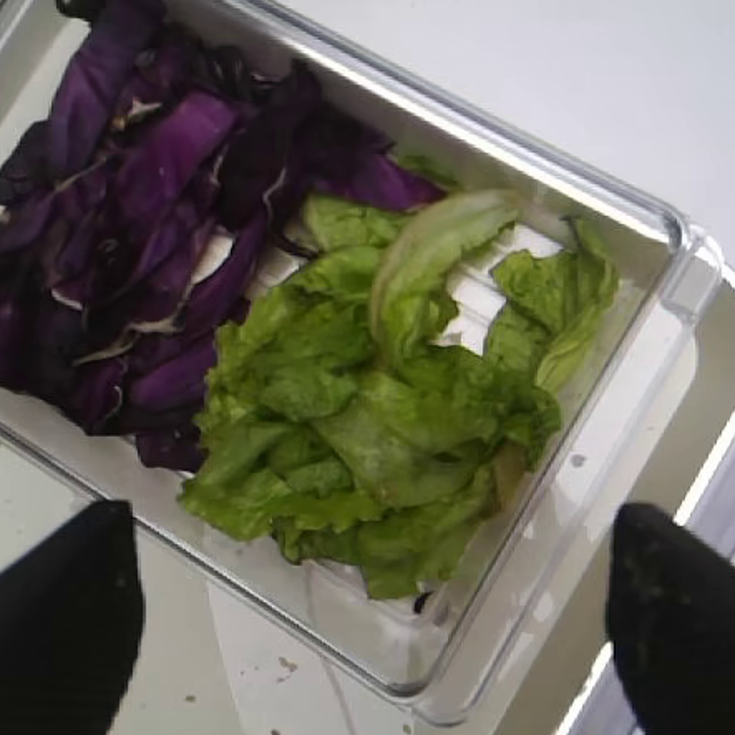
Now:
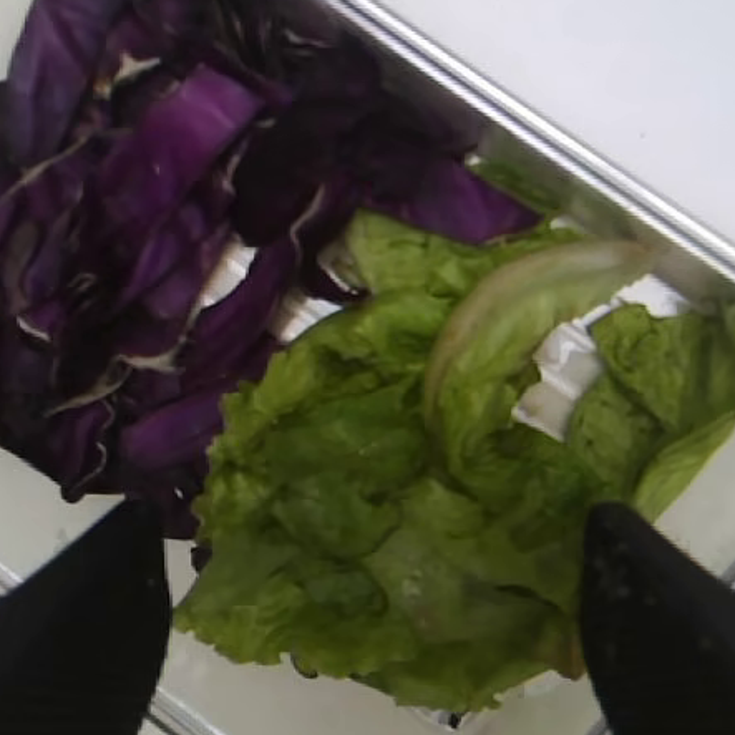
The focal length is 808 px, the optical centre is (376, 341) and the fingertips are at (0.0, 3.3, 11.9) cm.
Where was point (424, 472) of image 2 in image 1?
[374, 368]
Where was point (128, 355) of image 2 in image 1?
[137, 323]
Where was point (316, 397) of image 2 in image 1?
[287, 330]
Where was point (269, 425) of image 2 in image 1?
[253, 352]
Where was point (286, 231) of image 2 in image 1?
[260, 198]
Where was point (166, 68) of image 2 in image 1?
[165, 110]
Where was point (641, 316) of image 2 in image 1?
[526, 258]
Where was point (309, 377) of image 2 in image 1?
[282, 310]
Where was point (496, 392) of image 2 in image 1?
[423, 306]
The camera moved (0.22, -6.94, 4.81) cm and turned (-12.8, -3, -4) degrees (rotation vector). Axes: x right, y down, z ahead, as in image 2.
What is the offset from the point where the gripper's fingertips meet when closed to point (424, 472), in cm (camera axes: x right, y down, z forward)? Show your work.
In image 1: (374, 368)
Lens distortion: small
Corrected for the turn = (374, 368) rotated by (12.8, 3, 4) degrees = (421, 187)
Shift in y = 187 - 472 = -285 px
Pixels from centre = 187 - 341 = -154 px
Depth = (focal length * move down - pixels from centre * move ahead) / shift = (808 * (-6.94) - (-154) * 4.81) / (-285) = (-5607.52 - (-740.74)) / (-285) = -4866.78 / (-285) = 17.1 cm
Right of the camera = (x - centre x) * depth / focal length = (424 - 376) * 17.1 / 808 = 1.0 cm
Down from the camera = (y - centre y) * depth / focal length = (472 - 341) * 17.1 / 808 = 2.8 cm
From the fingertips = (right, down, depth) - fingertips = (1.0, 2.8, 17.1) - (0.0, 3.3, 11.9) = (1.0, -0.5, 5.2) cm
If I closed now, would that point be between the fingertips? no
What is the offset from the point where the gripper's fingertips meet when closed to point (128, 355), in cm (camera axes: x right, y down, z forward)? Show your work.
In image 1: (137, 323)
Lens distortion: small
Corrected for the turn = (137, 323) rotated by (12.8, 3, 4) degrees = (184, 124)
Shift in y = 124 - 355 = -231 px
Pixels from centre = 124 - 341 = -217 px
Depth = (focal length * move down - pixels from centre * move ahead) / shift = (808 * (-6.94) - (-217) * 4.81) / (-231) = (-5607.52 - (-1043.77)) / (-231) = -4563.75 / (-231) = 19.8 cm
Right of the camera = (x - centre x) * depth / focal length = (128 - 376) * 19.8 / 808 = -6.1 cm
Down from the camera = (y - centre y) * depth / focal length = (355 - 341) * 19.8 / 808 = 0.3 cm
From the fingertips = (right, down, depth) - fingertips = (-6.1, 0.3, 19.8) - (0.0, 3.3, 11.9) = (-6.1, -3.0, 7.9) cm
If I closed now, would that point be between the fingertips? no
